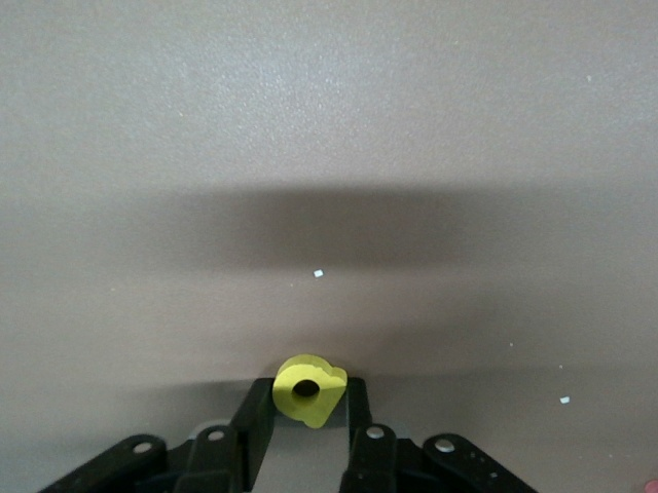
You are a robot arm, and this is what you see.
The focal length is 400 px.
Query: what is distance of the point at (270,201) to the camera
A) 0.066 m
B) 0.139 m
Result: B
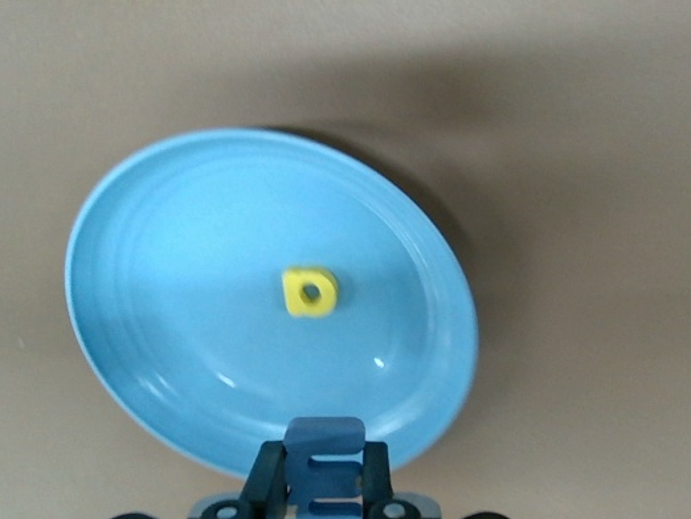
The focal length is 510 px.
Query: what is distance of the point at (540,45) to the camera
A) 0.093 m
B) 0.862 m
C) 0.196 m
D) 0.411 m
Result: C
